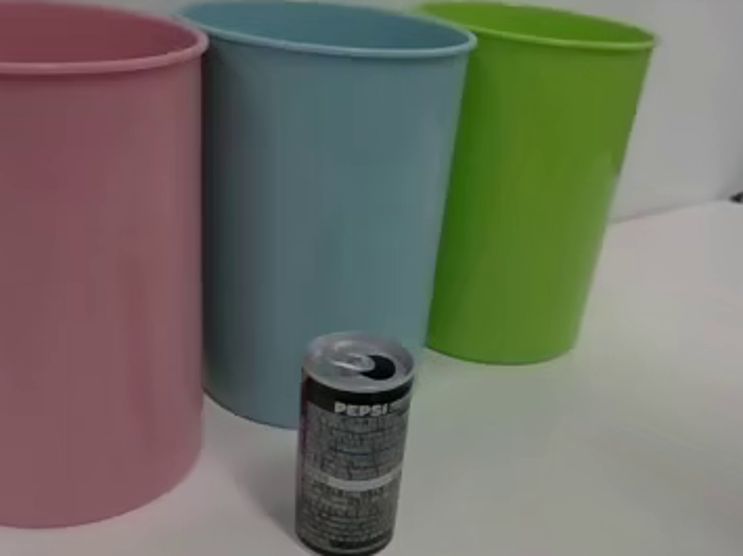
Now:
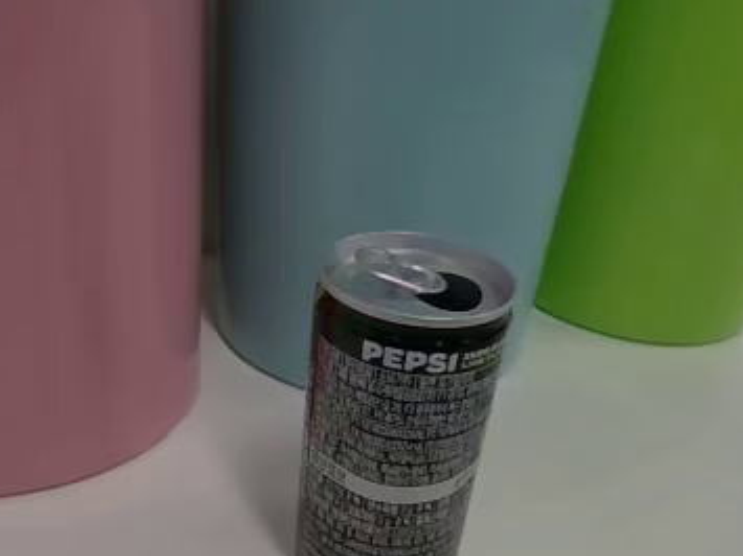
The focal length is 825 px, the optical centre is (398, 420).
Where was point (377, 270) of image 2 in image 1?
[334, 360]
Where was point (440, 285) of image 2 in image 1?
[371, 364]
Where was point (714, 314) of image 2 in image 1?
[549, 340]
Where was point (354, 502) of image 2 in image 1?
[334, 493]
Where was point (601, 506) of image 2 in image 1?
[481, 481]
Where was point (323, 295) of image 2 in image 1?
[307, 378]
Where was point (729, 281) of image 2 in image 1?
[556, 317]
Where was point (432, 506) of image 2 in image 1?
[379, 490]
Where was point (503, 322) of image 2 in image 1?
[410, 382]
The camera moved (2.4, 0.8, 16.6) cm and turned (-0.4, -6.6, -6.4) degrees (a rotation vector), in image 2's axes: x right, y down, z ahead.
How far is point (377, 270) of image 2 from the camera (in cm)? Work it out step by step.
Match in image 1: (334, 360)
Lens distortion: small
Corrected for the turn = (334, 360) rotated by (0.4, 6.6, 6.4) degrees = (436, 353)
Disparity in y = 353 - 270 = 83 px
Pixels from centre = 353 - 420 = -67 px
Depth = (focal length * move down - pixels from centre * move ahead) / disparity = (825 * 0.8 - (-67) * 16.6) / 83 = (660 - (-1112.2)) / 83 = 1772.2 / 83 = 21.4 cm
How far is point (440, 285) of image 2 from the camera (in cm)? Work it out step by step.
Match in image 1: (371, 364)
Lens distortion: small
Corrected for the turn = (371, 364) rotated by (0.4, 6.6, 6.4) degrees = (473, 361)
Disparity in y = 361 - 285 = 76 px
Pixels from centre = 361 - 420 = -59 px
Depth = (focal length * move down - pixels from centre * move ahead) / disparity = (825 * 0.8 - (-59) * 16.6) / 76 = (660 - (-979.4)) / 76 = 1639.4 / 76 = 21.6 cm
